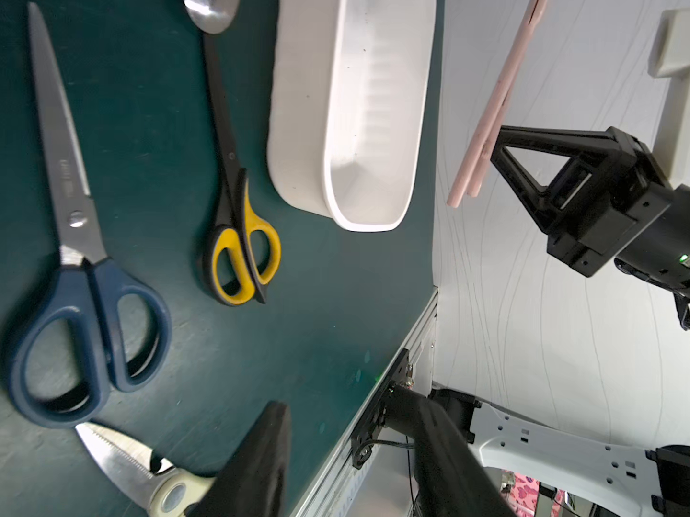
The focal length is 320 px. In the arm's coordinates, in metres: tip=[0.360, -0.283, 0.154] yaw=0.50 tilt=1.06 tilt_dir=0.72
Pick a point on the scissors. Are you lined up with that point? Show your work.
Scissors: at (86, 293)
Going straight down, the gripper lands at: (121, 312)
Offset right in the image: about -0.012 m
Offset up in the image: about 0.014 m
Image right, in the arm's axes = (cos(yaw), sin(yaw)) = (cos(0.50), sin(0.50)) = (0.878, 0.479)
Image up, in the arm's axes = (-sin(yaw), cos(yaw)) = (-0.479, 0.878)
Move = offset right * image right + offset up * image up = -0.012 * (0.878, 0.479) + 0.014 * (-0.479, 0.878) = (-0.017, 0.007) m
Goal = tip + move = (0.360, -0.283) + (-0.017, 0.007) = (0.343, -0.276) m
Length of the move = sqrt((-0.017)^2 + 0.007^2) = 0.018 m
Lined up (within 0.02 m)? 0.018 < 0.02, so yes
